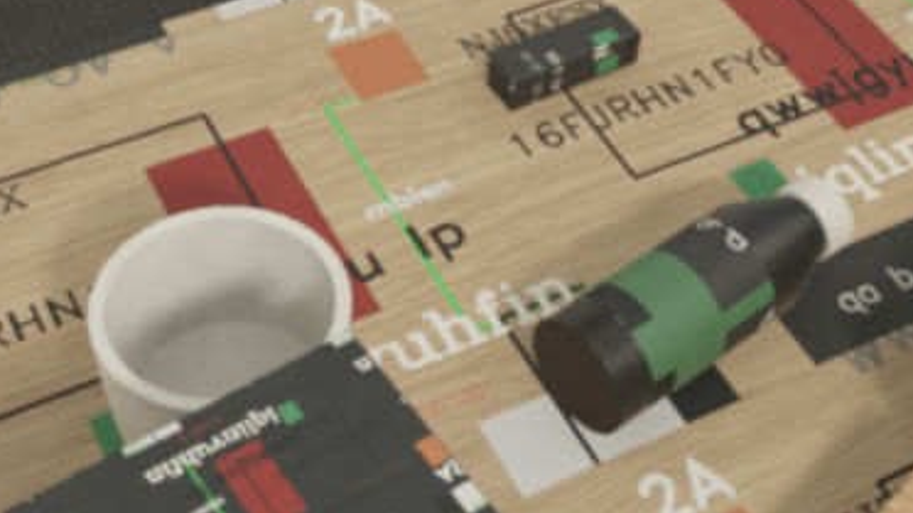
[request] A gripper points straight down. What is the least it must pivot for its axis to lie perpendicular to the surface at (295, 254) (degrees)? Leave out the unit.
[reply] 88
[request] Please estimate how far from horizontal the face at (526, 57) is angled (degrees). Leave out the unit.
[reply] 0
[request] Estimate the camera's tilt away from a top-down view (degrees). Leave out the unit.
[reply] 40
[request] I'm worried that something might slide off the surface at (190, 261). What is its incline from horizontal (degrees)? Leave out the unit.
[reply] 88
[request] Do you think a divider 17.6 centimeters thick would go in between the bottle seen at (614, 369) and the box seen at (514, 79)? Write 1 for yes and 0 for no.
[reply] 0
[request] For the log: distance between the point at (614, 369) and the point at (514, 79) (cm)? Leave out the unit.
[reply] 16.1
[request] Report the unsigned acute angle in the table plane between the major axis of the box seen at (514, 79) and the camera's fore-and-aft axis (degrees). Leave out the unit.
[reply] 57
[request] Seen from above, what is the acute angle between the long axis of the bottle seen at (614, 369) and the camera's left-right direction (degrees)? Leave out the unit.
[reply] 39
